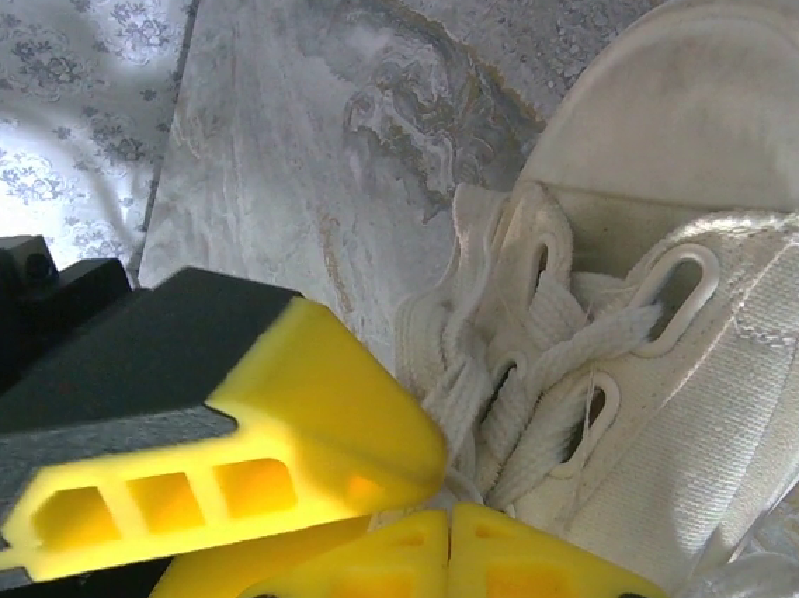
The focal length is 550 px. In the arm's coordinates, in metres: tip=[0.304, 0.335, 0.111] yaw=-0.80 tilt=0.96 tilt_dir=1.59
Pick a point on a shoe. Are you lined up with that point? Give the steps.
Shoe: pixel (652, 330)
Going straight down, the gripper lands at: (549, 512)
Error right in the image ≈ 0.021 m
Error up in the image ≈ 0.036 m
Image right, in the arm's axes = (cos(yaw), sin(yaw)) = (cos(-0.80), sin(-0.80)) = (0.697, -0.717)
Image up, in the arm's axes = (-sin(yaw), cos(yaw)) = (0.717, 0.697)
Move = error right × image right + error up × image up = 0.021 × (0.697, -0.717) + 0.036 × (0.717, 0.697) = (0.040, 0.010) m
New position = tip + move = (0.304, 0.335) + (0.040, 0.010) = (0.344, 0.345) m
Distance to move = √(0.040² + 0.010²) = 0.041 m
Lined up (within 0.02 m)? 0.041 ≥ 0.02, so no
